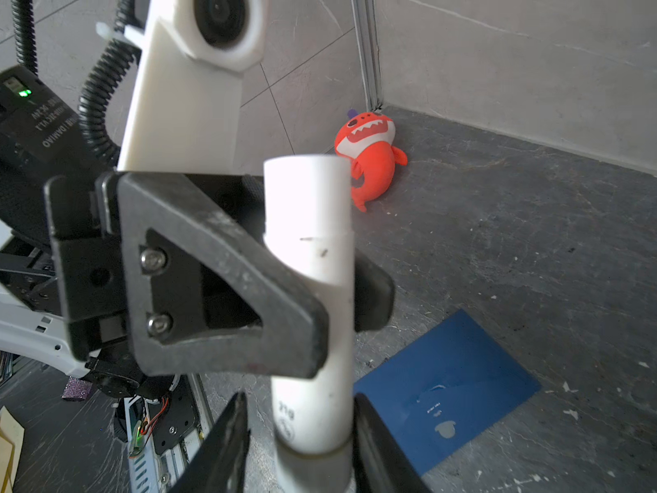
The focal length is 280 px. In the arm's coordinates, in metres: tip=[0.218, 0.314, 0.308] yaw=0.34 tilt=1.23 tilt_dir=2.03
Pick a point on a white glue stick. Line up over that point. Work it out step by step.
White glue stick: pixel (308, 256)
Going straight down, the gripper lands at: (295, 404)
Gap right in the picture: about 0.019 m
Gap up in the picture: about 0.019 m
Picture right, in the arm's axes = (cos(yaw), sin(yaw)) = (cos(0.34), sin(0.34)) = (0.943, 0.333)
Picture up, in the arm's axes = (-sin(yaw), cos(yaw)) = (-0.333, 0.943)
Move = gap right * picture right + gap up * picture up = 0.019 * (0.943, 0.333) + 0.019 * (-0.333, 0.943) = (0.012, 0.024) m
New position = tip + move = (0.218, 0.314) + (0.012, 0.024) = (0.230, 0.338) m
Distance to move = sqrt(0.012^2 + 0.024^2) = 0.027 m
Lined up already (within 0.02 m)? 0.027 >= 0.02, so no
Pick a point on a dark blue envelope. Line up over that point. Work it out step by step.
Dark blue envelope: pixel (446, 393)
Going straight down, the gripper lands at: (295, 404)
Gap right in the picture: about 0.094 m
Gap up in the picture: about 0.073 m
Picture right, in the arm's axes = (cos(yaw), sin(yaw)) = (cos(0.34), sin(0.34)) = (0.943, 0.333)
Picture up, in the arm's axes = (-sin(yaw), cos(yaw)) = (-0.333, 0.943)
Move = gap right * picture right + gap up * picture up = 0.094 * (0.943, 0.333) + 0.073 * (-0.333, 0.943) = (0.064, 0.100) m
New position = tip + move = (0.218, 0.314) + (0.064, 0.100) = (0.282, 0.414) m
Distance to move = sqrt(0.064^2 + 0.100^2) = 0.119 m
Lined up already (within 0.02 m)? 0.119 >= 0.02, so no
